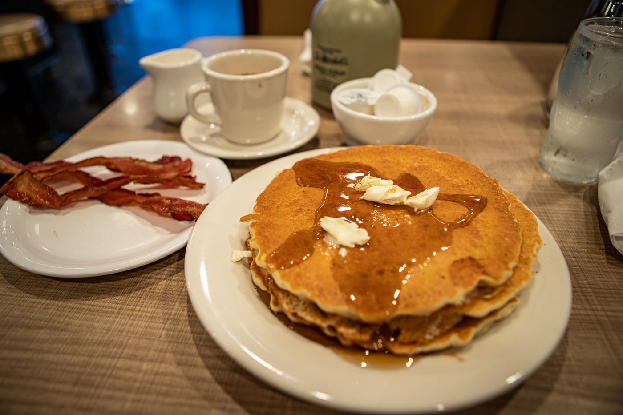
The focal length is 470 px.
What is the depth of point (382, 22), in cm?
54.2
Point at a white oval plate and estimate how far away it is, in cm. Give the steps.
Location: (328, 367)
Opposite edges: (188, 286), (540, 364)
Size in the image = √((540 - 188)² + (364 - 286)²) = 361 px
True size ≈ 21.9 cm
Distance = focal length · true size / size in the image = 470 · 21.9 / 361 = 28.5 cm
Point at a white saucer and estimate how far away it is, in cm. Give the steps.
Location: (281, 144)
Opposite edges: (184, 141), (319, 126)
Size in the image = √((319 - 184)² + (141 - 126)²) = 136 px
True size ≈ 15.5 cm
Distance = focal length · true size / size in the image = 470 · 15.5 / 136 = 53.6 cm
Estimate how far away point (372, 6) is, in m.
0.538
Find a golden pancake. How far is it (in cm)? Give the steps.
Location: (378, 270)
Opposite edges: (248, 240), (532, 260)
Size in the image = √((532 - 248)² + (260 - 240)²) = 285 px
True size ≈ 19.1 cm
Distance = focal length · true size / size in the image = 470 · 19.1 / 285 = 31.5 cm
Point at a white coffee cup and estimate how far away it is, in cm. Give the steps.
Location: (244, 94)
Opposite edges: (222, 134), (266, 50)
Size in the image = √((266 - 222)² + (134 - 50)²) = 95 px
True size ≈ 10.2 cm
Distance = focal length · true size / size in the image = 470 · 10.2 / 95 = 50.5 cm
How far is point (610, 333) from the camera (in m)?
0.320
